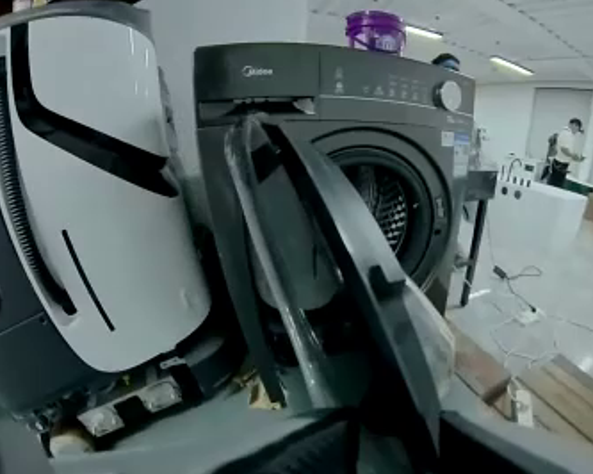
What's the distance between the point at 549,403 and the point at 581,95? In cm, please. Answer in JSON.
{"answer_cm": 592.0}
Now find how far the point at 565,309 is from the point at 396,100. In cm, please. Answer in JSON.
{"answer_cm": 180.7}
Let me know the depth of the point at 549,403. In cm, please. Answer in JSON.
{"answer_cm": 53.8}
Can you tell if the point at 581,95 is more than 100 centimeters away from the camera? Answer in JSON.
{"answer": true}
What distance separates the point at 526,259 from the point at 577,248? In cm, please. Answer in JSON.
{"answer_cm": 92.6}
